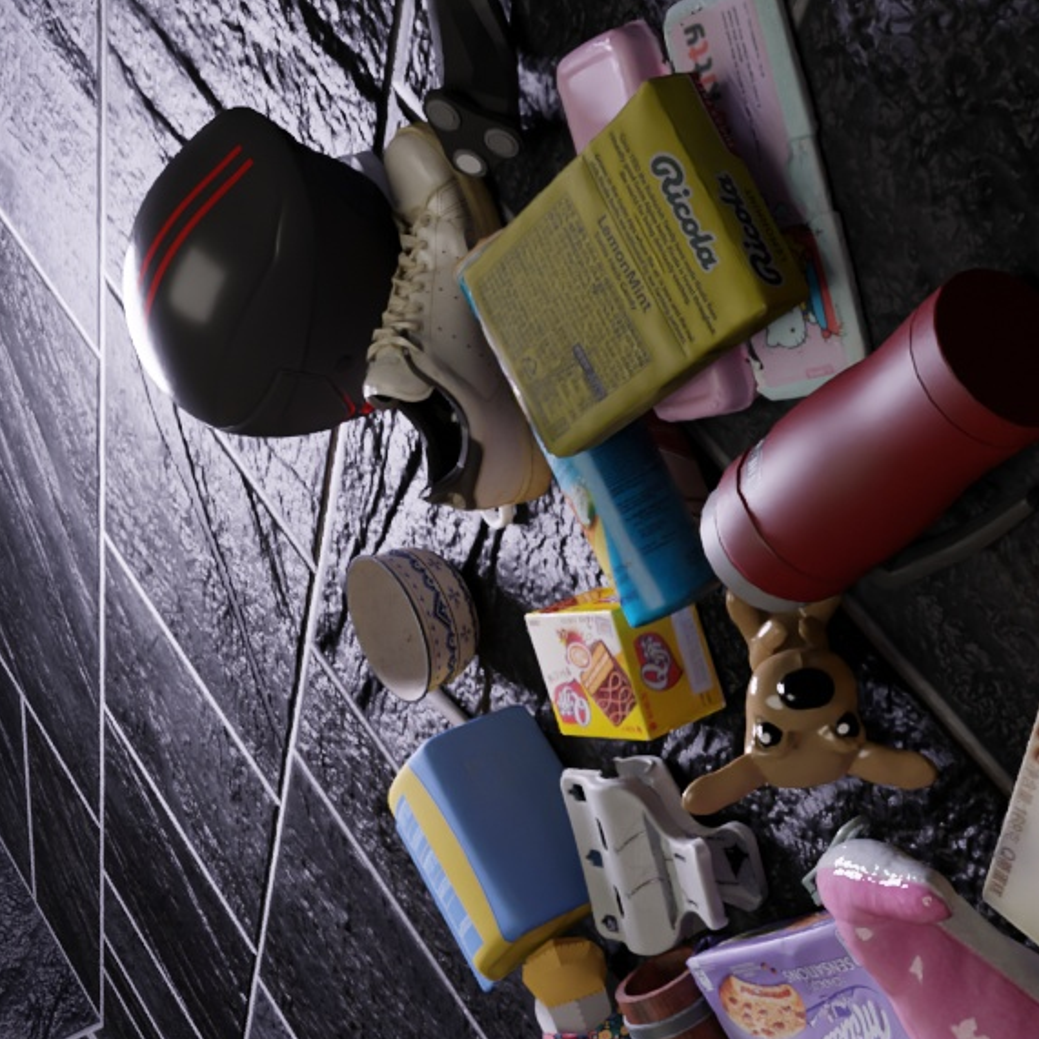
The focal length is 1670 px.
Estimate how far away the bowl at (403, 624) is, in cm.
123.3
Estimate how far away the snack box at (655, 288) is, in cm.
83.1
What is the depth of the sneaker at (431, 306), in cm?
103.5
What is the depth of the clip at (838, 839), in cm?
94.8
